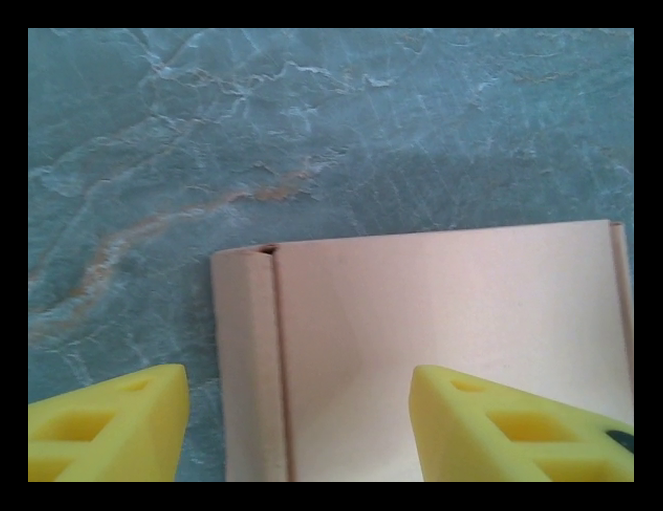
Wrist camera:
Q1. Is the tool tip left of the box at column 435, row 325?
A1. yes

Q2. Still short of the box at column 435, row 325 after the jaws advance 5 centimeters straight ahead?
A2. no

